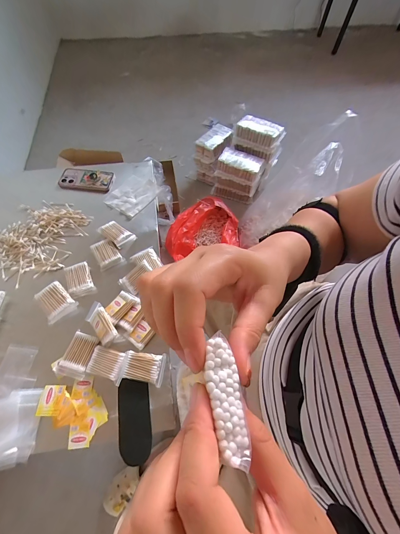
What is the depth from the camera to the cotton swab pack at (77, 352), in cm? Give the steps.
Edge pixels: (80, 331), (60, 376)
Real size parallel to the image plane: about 10.6 cm
Size in the image = sqrt((80 - 60)^2 + (376 - 331)^2) = 49 px
Focal length: about 250 px
Distance = focal length * real size / size in the image = 250 * 10.6 / 49 = 54.1 cm
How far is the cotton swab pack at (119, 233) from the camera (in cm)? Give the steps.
Edge pixels: (104, 224), (130, 244)
Real size parallel to the image plane: about 8.9 cm
Size in the image = sqrt((130 - 104)^2 + (244 - 224)^2) = 33 px
Distance = focal length * real size / size in the image = 250 * 8.9 / 33 = 67.4 cm
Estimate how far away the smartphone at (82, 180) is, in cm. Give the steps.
Edge pixels: (60, 177), (112, 183)
Real size parallel to the image plane: about 16.7 cm
Size in the image = sqrt((112 - 60)^2 + (183 - 177)^2) = 52 px
Distance = focal length * real size / size in the image = 250 * 16.7 / 52 = 80.3 cm
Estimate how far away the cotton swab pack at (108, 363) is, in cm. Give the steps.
Edge pixels: (90, 358), (121, 368)
Real size parallel to the image plane: about 6.7 cm
Size in the image = sqrt((121 - 90)^2 + (368 - 358)^2) = 33 px
Distance = focal length * real size / size in the image = 250 * 6.7 / 33 = 50.8 cm
